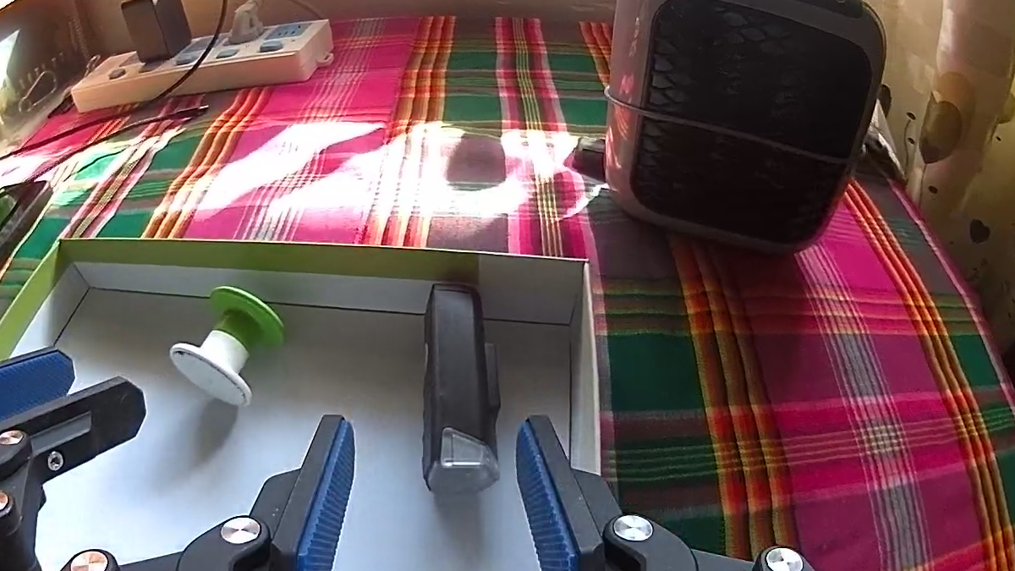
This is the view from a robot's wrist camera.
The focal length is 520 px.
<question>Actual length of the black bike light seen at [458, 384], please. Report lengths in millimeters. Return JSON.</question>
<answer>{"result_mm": 69}</answer>
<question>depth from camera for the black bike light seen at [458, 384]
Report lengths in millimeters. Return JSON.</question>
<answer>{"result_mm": 152}</answer>
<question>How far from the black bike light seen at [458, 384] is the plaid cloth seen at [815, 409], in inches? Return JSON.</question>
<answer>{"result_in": 5.7}</answer>
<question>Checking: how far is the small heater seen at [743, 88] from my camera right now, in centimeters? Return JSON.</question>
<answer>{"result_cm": 15.7}</answer>
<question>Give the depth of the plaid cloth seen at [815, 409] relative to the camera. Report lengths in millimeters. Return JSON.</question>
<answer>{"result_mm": 160}</answer>
